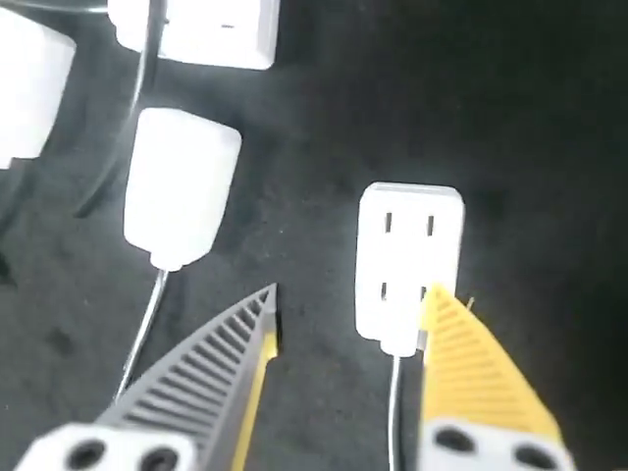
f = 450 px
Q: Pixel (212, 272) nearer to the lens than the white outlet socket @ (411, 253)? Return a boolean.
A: False
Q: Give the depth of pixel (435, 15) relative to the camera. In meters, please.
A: About 0.138 meters from the camera.
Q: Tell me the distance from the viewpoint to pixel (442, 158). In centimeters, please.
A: It's about 14.5 centimeters away.
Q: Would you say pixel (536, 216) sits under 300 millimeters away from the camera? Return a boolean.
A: True
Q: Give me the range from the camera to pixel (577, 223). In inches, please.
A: 5.5 inches, roughly.
